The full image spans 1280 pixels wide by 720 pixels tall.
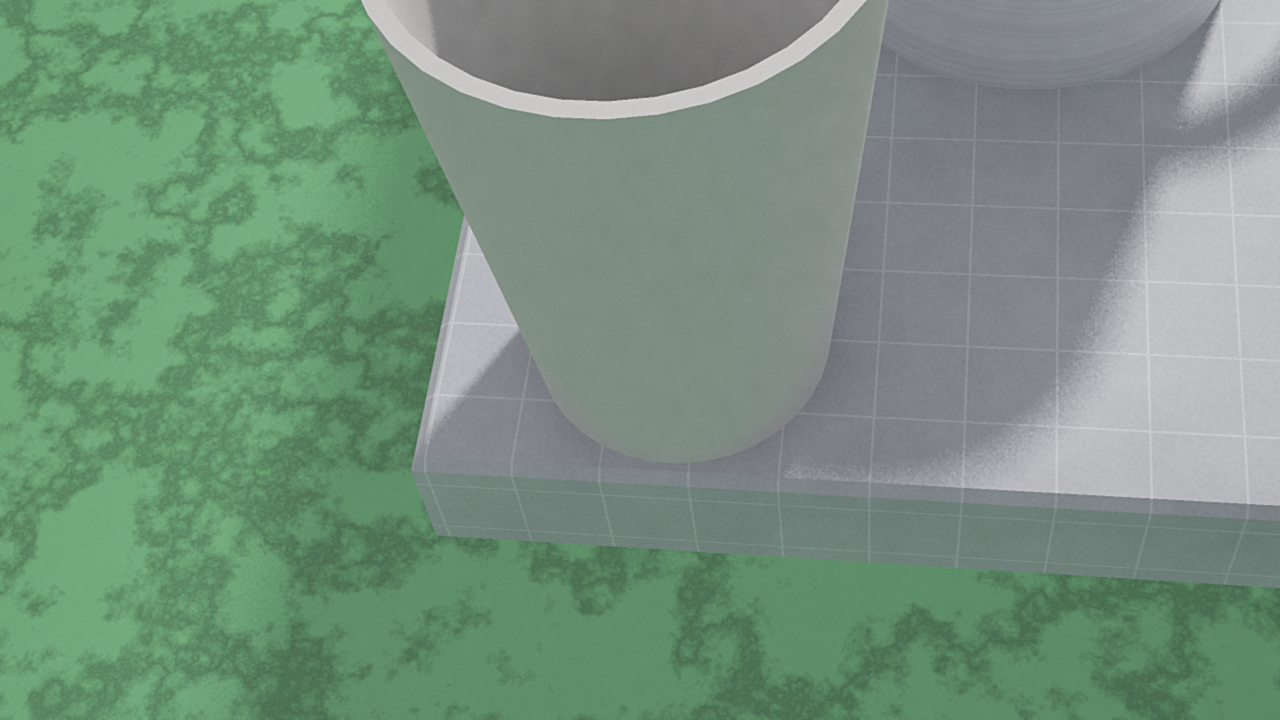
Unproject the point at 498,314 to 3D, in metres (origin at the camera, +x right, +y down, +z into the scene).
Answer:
(-0.028, -0.009, 0.378)

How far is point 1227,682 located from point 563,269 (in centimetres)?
91.8

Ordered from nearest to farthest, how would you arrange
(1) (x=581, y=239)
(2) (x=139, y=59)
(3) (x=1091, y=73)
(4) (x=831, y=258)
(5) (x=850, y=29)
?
(5) (x=850, y=29), (1) (x=581, y=239), (4) (x=831, y=258), (3) (x=1091, y=73), (2) (x=139, y=59)

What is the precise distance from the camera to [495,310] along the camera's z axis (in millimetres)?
379

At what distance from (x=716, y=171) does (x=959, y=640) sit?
91.9 cm

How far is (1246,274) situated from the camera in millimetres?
367

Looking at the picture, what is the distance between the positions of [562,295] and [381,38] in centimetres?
5.4

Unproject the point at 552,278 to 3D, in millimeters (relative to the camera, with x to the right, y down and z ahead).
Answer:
(-14, -13, 302)

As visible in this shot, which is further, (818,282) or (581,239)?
(818,282)

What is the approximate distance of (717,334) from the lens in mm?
313

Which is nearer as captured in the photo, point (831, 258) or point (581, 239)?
point (581, 239)

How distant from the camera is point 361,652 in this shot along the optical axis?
118.5cm

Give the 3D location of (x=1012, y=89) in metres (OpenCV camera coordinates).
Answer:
(0.076, -0.055, 0.396)

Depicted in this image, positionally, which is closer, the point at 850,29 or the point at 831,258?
the point at 850,29

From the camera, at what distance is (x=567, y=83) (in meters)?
0.347

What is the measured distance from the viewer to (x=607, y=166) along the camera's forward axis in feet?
0.873

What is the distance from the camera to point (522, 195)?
28.0cm

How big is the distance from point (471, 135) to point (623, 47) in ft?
0.266

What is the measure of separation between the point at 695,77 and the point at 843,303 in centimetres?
5.4

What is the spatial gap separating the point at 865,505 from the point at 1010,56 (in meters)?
0.100

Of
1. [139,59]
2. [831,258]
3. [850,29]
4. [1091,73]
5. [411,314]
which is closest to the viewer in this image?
[850,29]

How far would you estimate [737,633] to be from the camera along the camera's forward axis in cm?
116.7

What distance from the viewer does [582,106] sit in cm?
25.7
